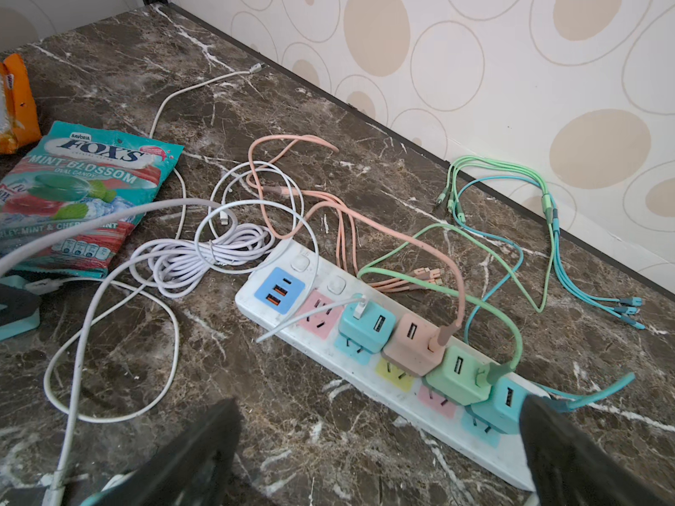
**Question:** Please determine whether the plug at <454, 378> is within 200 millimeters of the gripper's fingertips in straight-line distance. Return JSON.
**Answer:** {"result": true}

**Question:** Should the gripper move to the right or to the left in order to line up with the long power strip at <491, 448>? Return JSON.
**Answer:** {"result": "right"}

